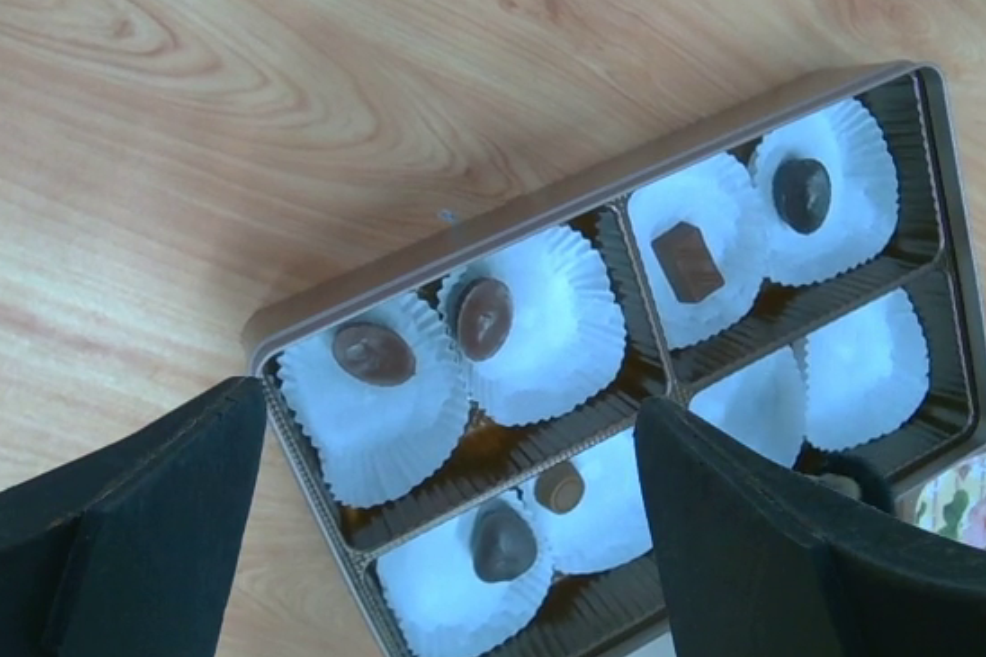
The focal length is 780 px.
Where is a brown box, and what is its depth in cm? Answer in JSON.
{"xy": [598, 620], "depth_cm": 36.8}
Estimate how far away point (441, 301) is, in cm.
33.3
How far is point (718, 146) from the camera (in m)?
0.313
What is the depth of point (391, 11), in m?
0.318
